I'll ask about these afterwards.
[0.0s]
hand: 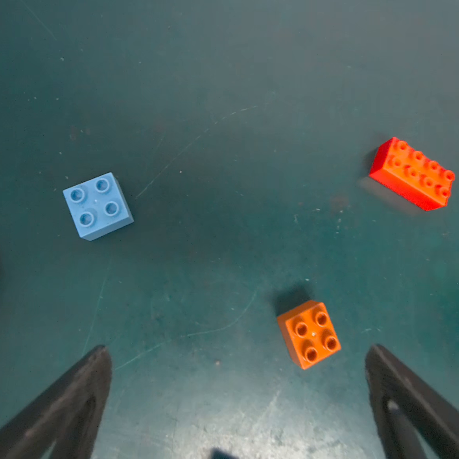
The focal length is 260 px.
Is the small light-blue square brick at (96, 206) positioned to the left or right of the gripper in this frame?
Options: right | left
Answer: left
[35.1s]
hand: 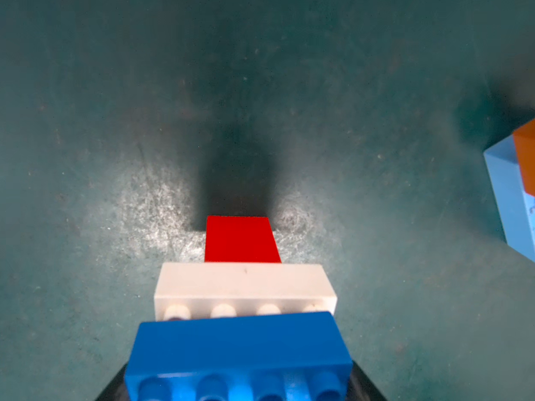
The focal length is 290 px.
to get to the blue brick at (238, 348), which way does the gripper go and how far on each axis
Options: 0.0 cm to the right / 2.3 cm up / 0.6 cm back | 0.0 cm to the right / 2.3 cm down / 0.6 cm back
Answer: 0.0 cm to the right / 2.3 cm up / 0.6 cm back
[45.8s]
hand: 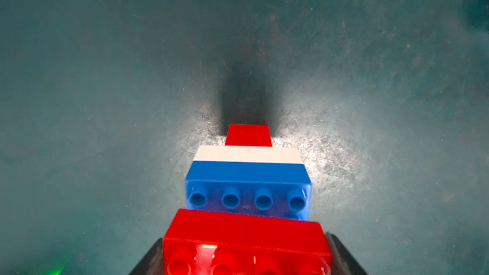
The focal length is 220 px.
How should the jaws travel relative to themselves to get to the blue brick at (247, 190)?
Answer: 0.2 cm to the right / 1.4 cm up / 2.2 cm forward
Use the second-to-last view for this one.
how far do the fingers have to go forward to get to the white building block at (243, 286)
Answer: 1.9 cm
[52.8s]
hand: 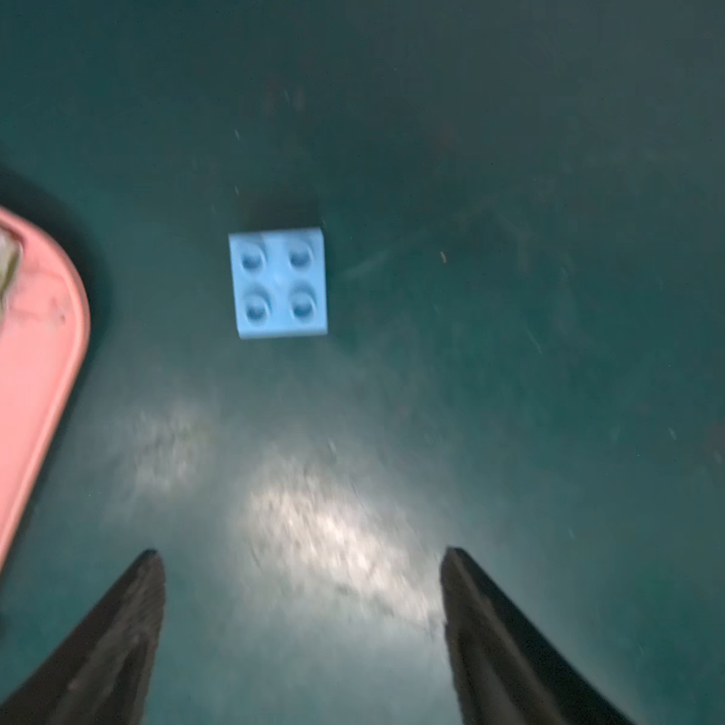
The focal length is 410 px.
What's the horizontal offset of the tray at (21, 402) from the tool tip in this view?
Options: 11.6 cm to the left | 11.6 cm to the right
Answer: 11.6 cm to the left
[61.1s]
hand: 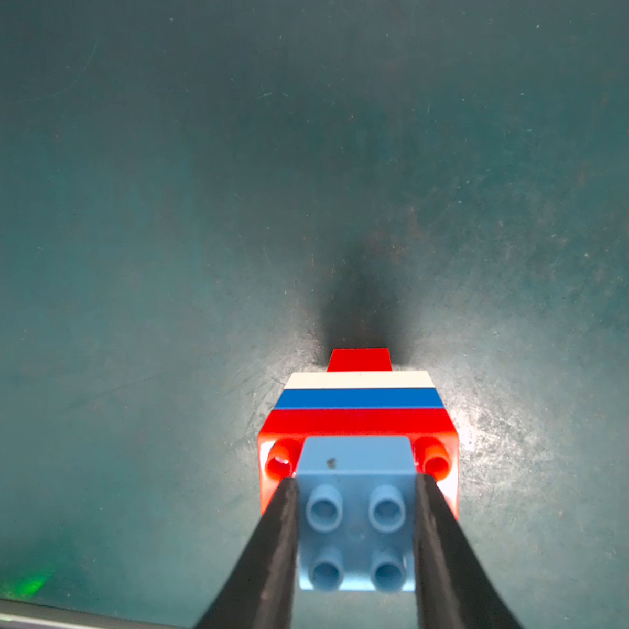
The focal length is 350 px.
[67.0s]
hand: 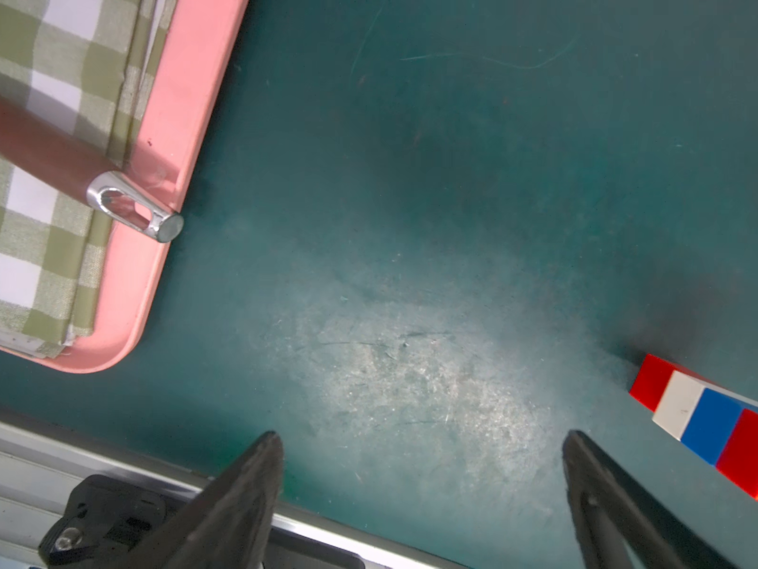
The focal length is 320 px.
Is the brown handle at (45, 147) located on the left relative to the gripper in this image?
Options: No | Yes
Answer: Yes
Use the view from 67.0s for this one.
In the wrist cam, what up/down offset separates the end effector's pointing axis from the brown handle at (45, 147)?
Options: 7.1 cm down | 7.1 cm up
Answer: 7.1 cm up
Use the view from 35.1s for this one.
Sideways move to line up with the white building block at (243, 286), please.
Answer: 0.2 cm to the right
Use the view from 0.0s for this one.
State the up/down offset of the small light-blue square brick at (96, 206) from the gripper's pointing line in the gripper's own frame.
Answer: 1.4 cm up
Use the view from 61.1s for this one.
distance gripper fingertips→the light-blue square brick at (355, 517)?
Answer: 0.9 cm
